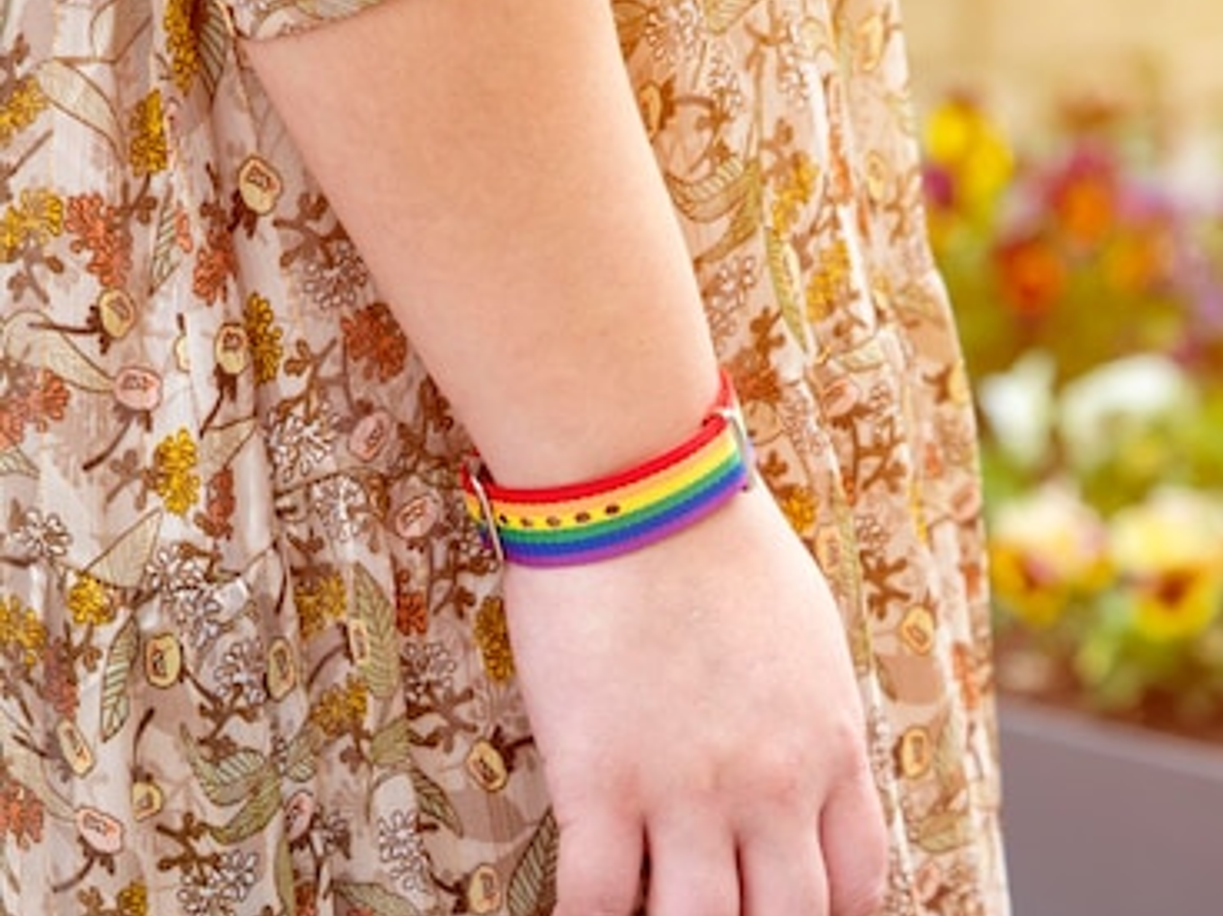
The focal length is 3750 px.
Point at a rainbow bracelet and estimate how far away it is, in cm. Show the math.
Position in the image: (618, 497)
Edge pixels: (488, 537), (748, 454)
Size in pixels = √((748 - 488)² + (537 - 454)²) = 273 px
True size ≈ 5.2 cm
Distance = focal length × true size / size in pixels = 3750 × 5.2 / 273 = 71.4 cm
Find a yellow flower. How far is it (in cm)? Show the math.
Position in the image: (1174, 564)
Edge pixels: (1171, 491), (1178, 641)
Size in pixels = √((1178 - 1171)² + (641 - 491)²) = 150 px
True size ≈ 6.5 cm
Distance = focal length × true size / size in pixels = 3750 × 6.5 / 150 = 162.5 cm
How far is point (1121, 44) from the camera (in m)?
2.113
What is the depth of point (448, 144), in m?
0.687
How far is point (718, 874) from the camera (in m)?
0.736
